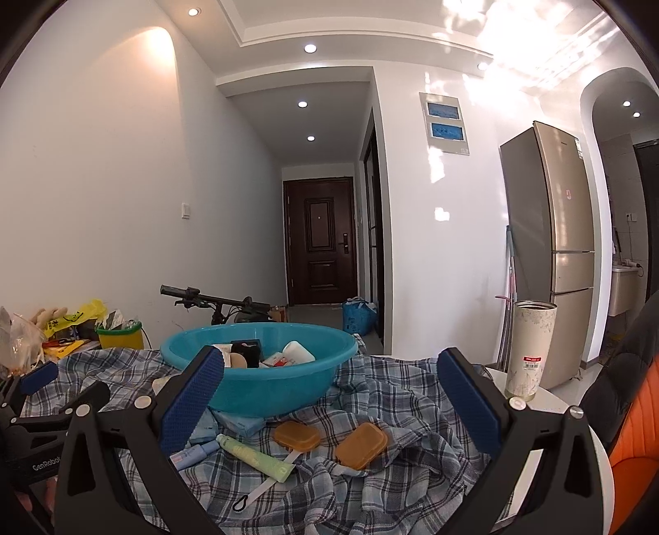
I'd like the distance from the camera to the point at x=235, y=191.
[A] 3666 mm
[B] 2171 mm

B

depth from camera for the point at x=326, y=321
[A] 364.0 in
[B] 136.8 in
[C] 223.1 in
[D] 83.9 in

B

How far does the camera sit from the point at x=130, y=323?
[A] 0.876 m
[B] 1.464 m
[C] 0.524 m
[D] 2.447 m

C

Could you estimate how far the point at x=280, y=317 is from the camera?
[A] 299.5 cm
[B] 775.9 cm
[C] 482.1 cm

A

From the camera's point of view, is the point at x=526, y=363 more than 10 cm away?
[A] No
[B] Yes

B

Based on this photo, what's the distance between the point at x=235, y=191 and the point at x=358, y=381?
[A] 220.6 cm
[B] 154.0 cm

A

